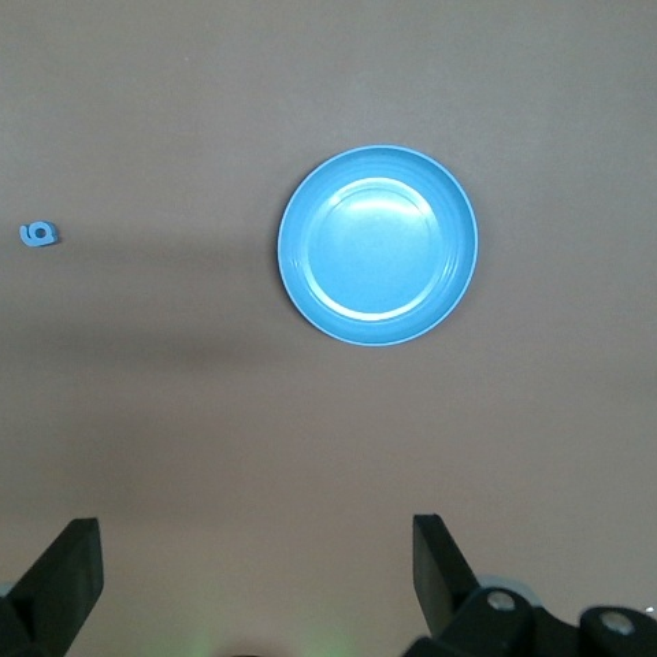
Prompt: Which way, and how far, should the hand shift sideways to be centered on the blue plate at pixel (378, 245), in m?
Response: right 0.10

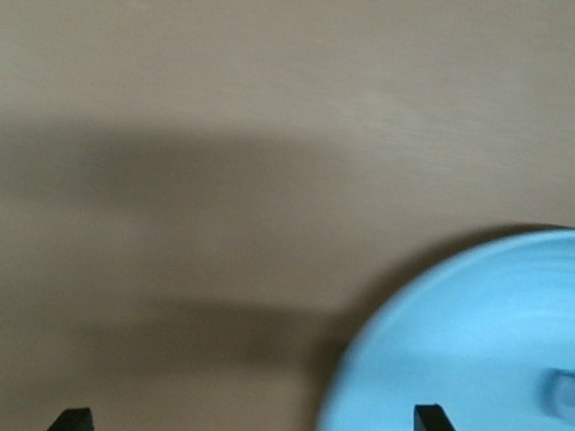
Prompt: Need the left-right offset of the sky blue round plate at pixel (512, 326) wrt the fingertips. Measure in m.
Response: right 0.11

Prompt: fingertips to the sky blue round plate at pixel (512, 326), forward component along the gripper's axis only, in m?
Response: 0.07

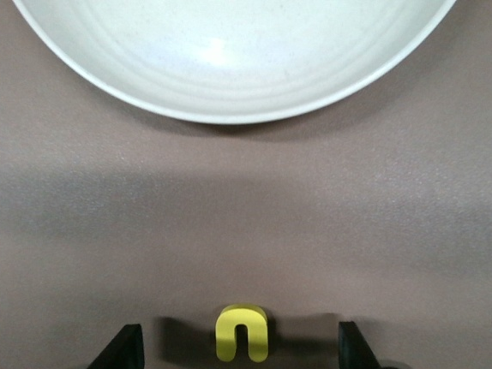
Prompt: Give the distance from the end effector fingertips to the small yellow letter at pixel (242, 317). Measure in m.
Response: 0.02

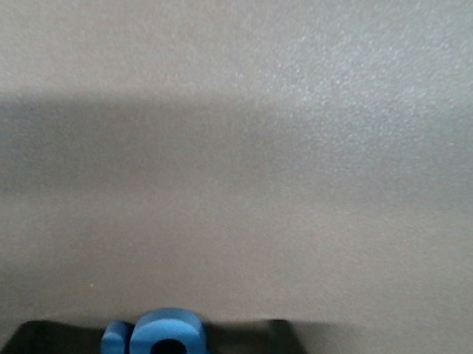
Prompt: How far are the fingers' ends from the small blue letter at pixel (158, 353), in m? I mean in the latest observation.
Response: 0.02

